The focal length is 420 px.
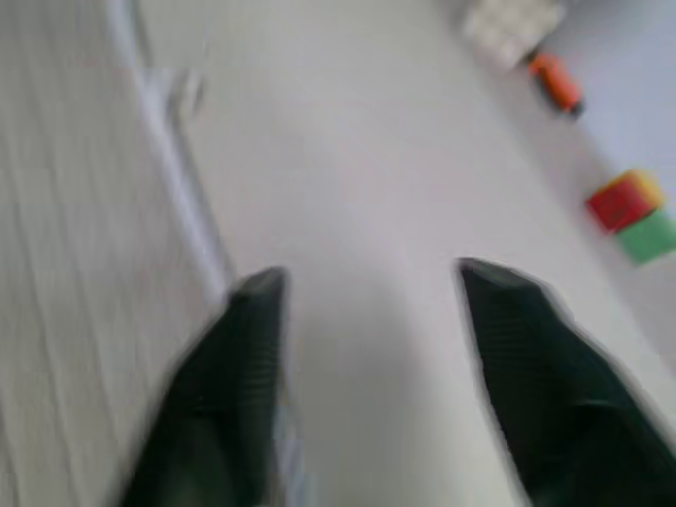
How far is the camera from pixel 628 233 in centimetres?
40.5

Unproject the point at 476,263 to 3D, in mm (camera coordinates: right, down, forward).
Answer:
(33, 2, 98)

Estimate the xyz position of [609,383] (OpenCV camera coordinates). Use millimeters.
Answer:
(42, 20, 63)

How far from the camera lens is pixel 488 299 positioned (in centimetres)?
8.4

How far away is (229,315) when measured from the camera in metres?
0.075

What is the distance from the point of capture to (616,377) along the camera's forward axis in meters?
0.064

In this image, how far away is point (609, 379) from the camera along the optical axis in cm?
6.3

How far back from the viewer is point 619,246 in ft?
1.296

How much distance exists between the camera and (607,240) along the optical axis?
1.271ft

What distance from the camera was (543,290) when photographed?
0.249ft

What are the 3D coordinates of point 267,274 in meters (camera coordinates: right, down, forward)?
(-0.018, 0.006, 0.114)

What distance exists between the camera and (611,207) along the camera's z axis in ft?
1.319
